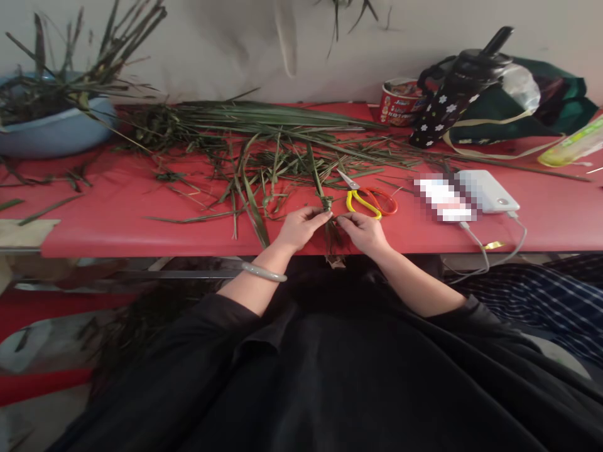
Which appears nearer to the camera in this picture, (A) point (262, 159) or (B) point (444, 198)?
(B) point (444, 198)

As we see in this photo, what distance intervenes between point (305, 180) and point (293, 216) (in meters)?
0.172

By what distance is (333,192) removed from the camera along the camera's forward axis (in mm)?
431

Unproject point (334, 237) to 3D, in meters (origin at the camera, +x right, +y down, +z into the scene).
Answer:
(0.062, 0.027, 0.361)

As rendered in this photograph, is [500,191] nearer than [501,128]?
Yes

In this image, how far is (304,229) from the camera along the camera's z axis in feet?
1.029

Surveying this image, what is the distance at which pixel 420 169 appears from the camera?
1.556 feet

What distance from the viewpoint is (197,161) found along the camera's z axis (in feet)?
1.662

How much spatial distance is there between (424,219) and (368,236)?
178 millimetres

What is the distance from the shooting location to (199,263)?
3.579 feet

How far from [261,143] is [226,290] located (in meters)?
0.470

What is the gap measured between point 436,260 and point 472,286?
41.3cm

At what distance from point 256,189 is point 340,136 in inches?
13.17

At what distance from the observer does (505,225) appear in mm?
378

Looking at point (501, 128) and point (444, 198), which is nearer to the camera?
point (444, 198)

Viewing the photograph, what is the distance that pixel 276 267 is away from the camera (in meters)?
0.313

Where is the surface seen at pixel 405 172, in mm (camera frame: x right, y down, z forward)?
(257, -176, 468)

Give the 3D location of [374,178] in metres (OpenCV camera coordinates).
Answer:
(0.172, -0.150, 0.455)

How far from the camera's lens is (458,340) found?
187 millimetres

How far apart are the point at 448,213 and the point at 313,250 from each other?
304mm

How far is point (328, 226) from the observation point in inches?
13.49
